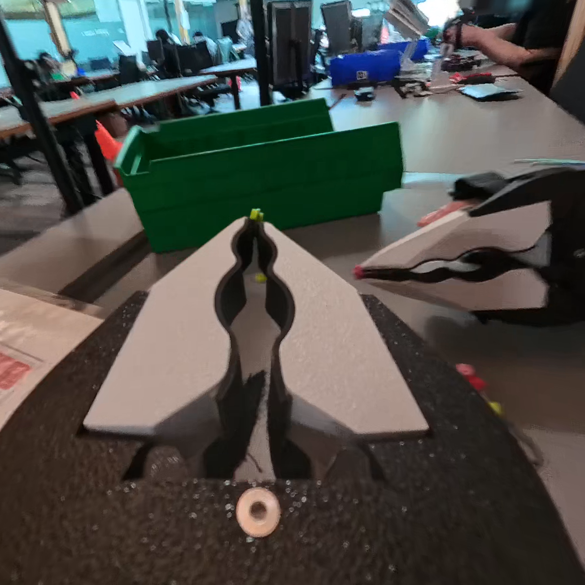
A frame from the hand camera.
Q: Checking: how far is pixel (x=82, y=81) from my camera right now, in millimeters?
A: 4207 mm.
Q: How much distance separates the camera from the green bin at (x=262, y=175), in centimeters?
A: Maybe 35.1 cm.
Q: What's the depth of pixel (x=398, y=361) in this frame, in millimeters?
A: Pixel (x=398, y=361) sits about 81 mm away.
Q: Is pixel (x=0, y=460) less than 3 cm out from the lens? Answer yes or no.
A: No.
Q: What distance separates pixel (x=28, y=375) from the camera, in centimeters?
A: That's 24.5 cm.
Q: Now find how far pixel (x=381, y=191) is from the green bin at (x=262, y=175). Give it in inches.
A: Estimated: 5.5 in.
